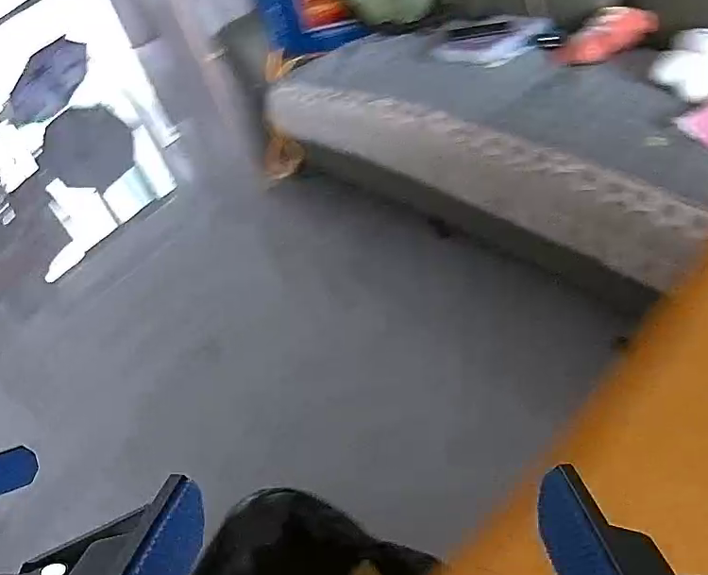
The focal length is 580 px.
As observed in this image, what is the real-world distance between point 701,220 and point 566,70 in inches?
20.68

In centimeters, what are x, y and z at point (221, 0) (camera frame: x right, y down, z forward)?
(-40.4, -87.7, 158.0)

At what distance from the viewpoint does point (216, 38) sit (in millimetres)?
1610

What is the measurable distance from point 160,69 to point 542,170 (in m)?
3.84

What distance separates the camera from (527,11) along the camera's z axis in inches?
51.41

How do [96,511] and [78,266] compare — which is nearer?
[96,511]

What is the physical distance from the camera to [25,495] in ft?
4.22

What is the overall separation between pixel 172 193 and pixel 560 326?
1671mm

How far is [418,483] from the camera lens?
3.322 feet

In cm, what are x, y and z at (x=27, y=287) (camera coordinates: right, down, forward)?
(-135.5, -2.3, 214.2)

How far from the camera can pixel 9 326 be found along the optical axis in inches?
77.85

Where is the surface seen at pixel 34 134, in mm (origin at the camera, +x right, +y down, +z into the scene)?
(-2379, -1180, 3762)

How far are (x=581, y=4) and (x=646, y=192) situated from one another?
706mm

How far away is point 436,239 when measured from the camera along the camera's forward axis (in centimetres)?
149.8

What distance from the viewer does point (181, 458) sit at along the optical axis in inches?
48.48

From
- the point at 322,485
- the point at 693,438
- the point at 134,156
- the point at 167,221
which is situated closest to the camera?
the point at 693,438

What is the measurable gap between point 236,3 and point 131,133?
173.5cm

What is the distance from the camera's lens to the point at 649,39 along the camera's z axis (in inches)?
42.48

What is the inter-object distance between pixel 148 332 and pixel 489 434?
103.7 centimetres

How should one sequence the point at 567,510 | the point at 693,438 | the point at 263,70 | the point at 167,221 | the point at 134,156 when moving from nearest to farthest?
1. the point at 567,510
2. the point at 693,438
3. the point at 263,70
4. the point at 167,221
5. the point at 134,156

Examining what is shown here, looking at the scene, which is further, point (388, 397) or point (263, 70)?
point (263, 70)

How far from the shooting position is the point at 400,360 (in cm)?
124.1

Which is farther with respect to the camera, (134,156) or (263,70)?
(134,156)
